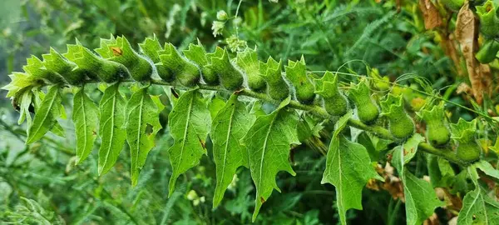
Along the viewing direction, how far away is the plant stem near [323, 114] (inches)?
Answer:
16.4 in.
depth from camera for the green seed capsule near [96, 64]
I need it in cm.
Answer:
39.9 cm.
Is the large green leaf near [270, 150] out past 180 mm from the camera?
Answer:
Yes.
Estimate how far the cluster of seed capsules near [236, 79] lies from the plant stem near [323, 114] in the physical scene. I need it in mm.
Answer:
44 mm.
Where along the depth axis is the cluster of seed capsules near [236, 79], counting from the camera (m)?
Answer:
0.405 m.
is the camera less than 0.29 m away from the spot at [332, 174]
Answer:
No.
